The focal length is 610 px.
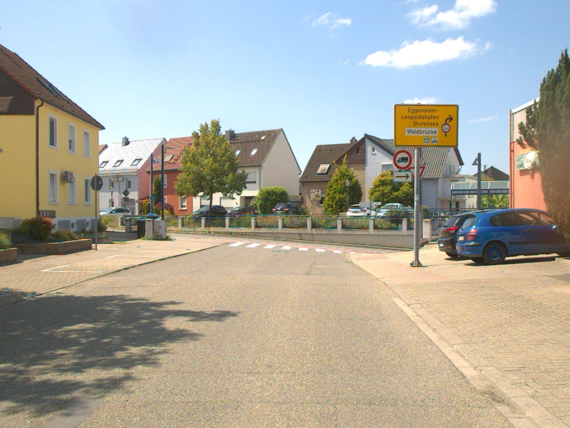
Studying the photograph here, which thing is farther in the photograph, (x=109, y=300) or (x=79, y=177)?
(x=79, y=177)

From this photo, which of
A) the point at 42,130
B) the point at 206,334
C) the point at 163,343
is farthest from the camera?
the point at 42,130

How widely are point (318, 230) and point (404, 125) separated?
29.6 meters

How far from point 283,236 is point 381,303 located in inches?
1538

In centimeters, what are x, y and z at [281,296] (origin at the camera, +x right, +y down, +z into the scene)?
(-6, 142, 1104)

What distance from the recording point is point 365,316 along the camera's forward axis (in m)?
9.05

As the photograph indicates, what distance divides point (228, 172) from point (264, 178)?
2157 cm

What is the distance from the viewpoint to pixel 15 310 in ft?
33.6

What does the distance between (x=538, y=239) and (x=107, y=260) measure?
13517 mm

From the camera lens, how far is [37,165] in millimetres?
32672

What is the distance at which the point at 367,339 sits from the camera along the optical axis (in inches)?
289

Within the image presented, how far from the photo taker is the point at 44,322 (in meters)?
8.84

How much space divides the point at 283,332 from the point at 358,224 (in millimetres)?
39671

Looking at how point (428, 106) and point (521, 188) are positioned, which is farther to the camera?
point (521, 188)

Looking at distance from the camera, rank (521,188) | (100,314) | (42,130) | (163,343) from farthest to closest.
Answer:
1. (42,130)
2. (521,188)
3. (100,314)
4. (163,343)

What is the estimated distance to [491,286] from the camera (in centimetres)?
1166

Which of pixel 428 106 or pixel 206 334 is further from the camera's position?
pixel 428 106

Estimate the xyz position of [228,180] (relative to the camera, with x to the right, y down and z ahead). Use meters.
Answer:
(-5.02, -2.77, 53.60)

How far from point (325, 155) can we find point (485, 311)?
214 ft

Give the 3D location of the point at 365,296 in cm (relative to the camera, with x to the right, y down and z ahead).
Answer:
(147, 144, 1108)

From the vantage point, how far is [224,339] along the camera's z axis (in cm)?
731

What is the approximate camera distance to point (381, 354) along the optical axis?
663cm

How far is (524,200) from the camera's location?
81.5ft
